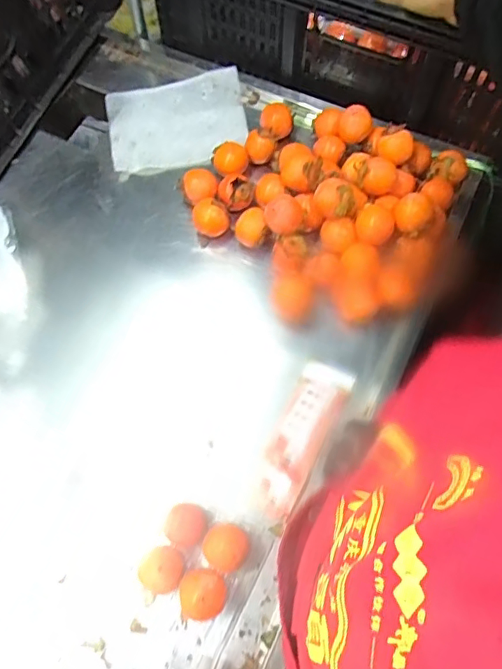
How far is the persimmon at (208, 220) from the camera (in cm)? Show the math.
Endpoints: (210, 197), (210, 239)
Actual size ≈ 5.2 cm
Apparent size = 239 - 197 = 42 px
Focal length ≈ 500 px
Distance = focal length · actual size / apparent size = 500 · 5.2 / 42 = 61.9 cm
